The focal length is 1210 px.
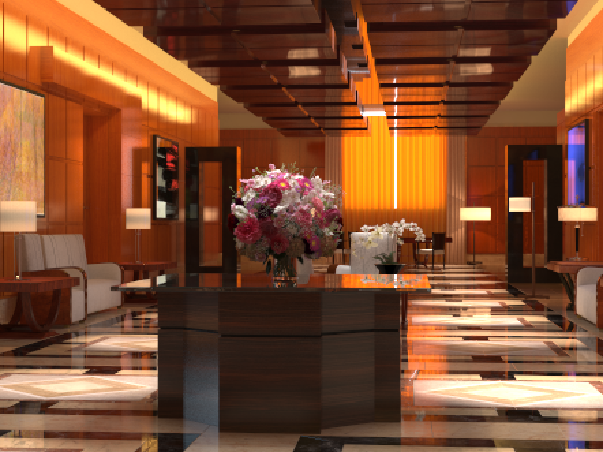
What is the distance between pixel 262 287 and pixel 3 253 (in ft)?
24.8

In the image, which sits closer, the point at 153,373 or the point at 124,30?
the point at 153,373

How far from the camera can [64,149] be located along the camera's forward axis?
599 inches

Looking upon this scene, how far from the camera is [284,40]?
14608mm

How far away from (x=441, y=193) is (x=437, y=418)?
27073 mm

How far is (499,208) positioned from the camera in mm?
33365

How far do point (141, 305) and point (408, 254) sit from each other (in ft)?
60.7

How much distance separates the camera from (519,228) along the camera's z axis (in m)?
21.9

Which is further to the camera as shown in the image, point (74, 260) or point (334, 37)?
point (334, 37)

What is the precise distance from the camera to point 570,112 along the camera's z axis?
64.0 ft

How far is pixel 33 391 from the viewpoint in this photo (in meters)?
7.63

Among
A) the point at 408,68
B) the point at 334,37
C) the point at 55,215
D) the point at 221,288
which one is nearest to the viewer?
the point at 221,288

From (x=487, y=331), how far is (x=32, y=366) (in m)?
4.92

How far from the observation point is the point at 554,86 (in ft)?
90.3

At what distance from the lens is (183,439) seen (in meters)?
5.95

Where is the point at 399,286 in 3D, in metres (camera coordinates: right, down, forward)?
(0.49, 0.30, 6.10)

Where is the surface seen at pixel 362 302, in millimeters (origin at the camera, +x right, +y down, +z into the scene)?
(321, 404, 6413)

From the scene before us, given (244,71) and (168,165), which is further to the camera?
(168,165)

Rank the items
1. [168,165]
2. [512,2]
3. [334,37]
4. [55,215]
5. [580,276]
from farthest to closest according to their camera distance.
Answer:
[168,165] → [334,37] → [55,215] → [580,276] → [512,2]

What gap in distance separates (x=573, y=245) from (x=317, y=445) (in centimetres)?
1409

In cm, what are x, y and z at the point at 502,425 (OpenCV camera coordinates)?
(106, 105, 638)

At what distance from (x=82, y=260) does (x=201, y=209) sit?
26.2 feet

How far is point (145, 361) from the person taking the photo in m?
9.33
